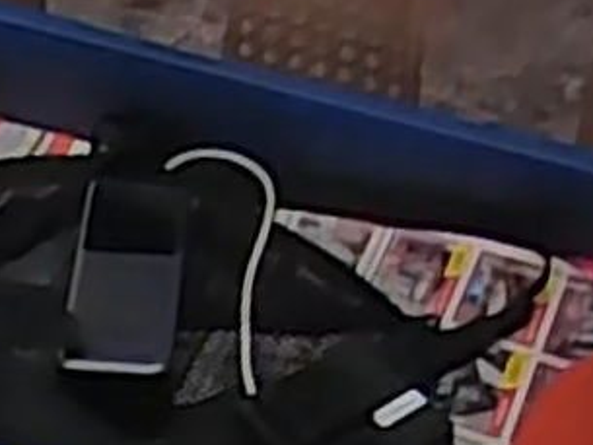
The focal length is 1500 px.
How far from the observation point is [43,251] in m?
0.80

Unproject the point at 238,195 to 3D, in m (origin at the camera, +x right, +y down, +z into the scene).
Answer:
(-0.031, -0.015, 0.801)

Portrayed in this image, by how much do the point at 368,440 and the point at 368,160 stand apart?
0.19m

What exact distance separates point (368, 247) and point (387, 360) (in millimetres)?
94

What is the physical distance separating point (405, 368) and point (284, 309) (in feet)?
0.24

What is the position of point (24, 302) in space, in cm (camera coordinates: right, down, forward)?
(-14.0, 4.1, 76.2)

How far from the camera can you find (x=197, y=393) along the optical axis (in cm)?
74.4

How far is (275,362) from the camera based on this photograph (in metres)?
0.76

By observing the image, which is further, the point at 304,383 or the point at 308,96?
the point at 308,96

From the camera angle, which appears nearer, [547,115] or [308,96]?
[308,96]

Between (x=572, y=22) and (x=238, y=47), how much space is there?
790mm

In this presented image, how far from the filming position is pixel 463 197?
80.3 cm

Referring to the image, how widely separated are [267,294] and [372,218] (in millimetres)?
103

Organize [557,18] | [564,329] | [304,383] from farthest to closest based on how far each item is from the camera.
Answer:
[557,18] → [564,329] → [304,383]

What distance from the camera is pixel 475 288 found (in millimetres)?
782

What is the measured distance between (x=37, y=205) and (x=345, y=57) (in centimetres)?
20.7

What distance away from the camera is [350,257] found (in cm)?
80.2

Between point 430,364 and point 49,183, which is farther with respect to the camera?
point 49,183

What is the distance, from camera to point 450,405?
0.73m

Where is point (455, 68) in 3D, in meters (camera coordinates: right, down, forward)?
(0.170, -0.164, 1.628)

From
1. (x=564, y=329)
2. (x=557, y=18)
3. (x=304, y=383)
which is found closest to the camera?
(x=304, y=383)

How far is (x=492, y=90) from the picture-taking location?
1.62 metres

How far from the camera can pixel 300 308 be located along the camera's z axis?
0.76m
